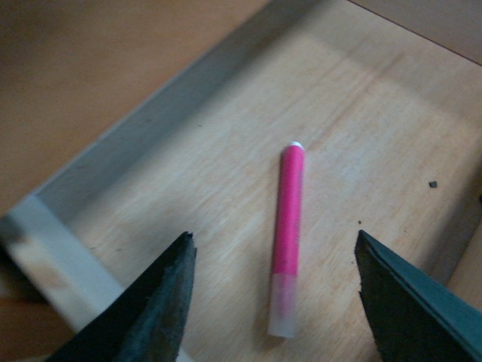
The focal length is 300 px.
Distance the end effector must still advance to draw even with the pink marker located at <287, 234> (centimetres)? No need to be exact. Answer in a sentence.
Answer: Measured along the approach axis, the fingertips are short of the pink marker located at <287, 234> by 7 cm.
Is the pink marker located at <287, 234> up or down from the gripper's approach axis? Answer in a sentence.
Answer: To aim directly at the pink marker located at <287, 234>, the end effector must shift, in its own frame, down.
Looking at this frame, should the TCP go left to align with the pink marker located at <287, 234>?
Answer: No
